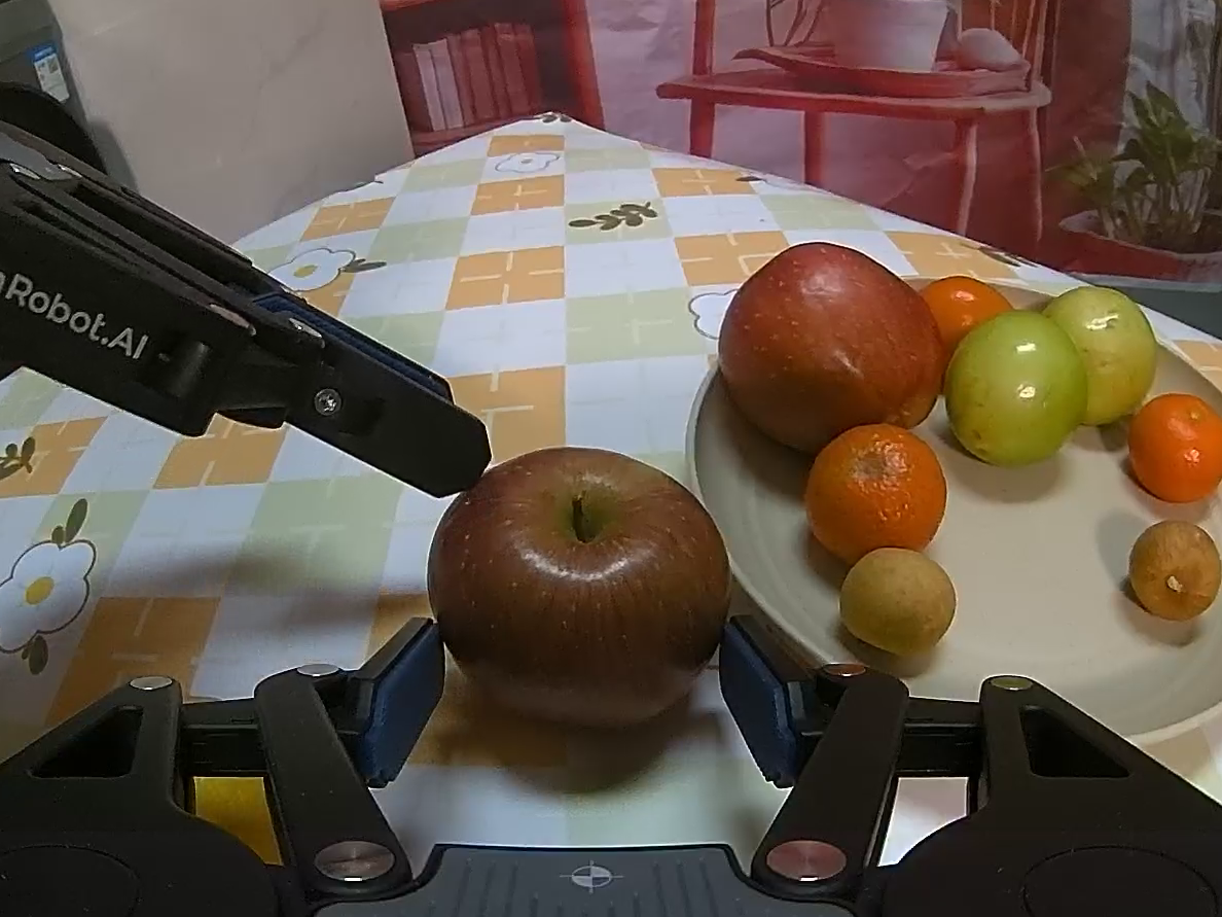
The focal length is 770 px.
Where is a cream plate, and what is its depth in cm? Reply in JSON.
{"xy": [1031, 547], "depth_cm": 19.3}
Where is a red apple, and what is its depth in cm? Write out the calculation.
Position in the image: (579, 574)
Opposite edges: (429, 565), (727, 606)
Apparent span = √((727 - 429)² + (606 - 565)²) = 301 px
Real span ≈ 5.5 cm
Depth = focal length · real span / apparent span = 770 · 5.5 / 301 = 14.1 cm
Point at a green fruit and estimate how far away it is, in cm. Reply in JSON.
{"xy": [1014, 389], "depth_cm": 19.5}
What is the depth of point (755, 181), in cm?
43.3
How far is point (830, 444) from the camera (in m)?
0.198
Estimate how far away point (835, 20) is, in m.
0.674
